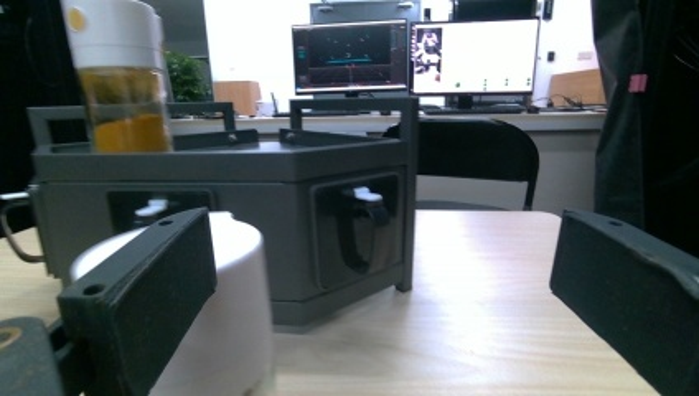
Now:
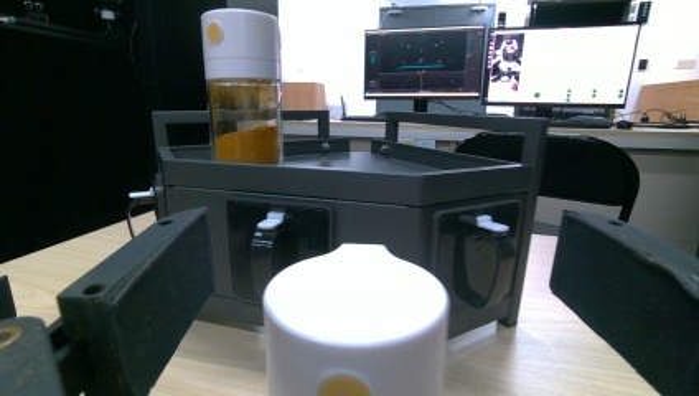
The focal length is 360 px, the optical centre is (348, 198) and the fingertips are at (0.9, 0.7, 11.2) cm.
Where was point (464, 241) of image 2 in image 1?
[350, 215]
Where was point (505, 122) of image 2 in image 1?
[390, 103]
